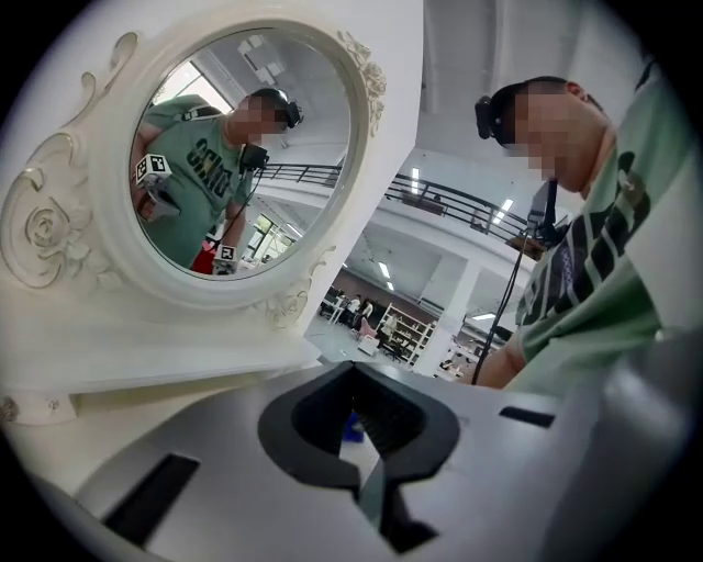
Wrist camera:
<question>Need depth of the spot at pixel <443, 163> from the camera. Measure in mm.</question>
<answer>I'd estimate 3363 millimeters.</answer>
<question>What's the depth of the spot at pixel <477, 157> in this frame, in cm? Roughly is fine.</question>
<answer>About 271 centimeters.</answer>
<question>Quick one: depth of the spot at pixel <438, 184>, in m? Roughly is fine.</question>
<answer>2.82 meters.</answer>
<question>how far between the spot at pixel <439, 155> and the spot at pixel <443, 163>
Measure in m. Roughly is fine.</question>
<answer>The distance is about 0.22 meters.</answer>
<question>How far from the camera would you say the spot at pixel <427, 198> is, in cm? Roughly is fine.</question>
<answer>286 centimeters from the camera.</answer>
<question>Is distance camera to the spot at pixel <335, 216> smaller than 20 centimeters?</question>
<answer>no</answer>
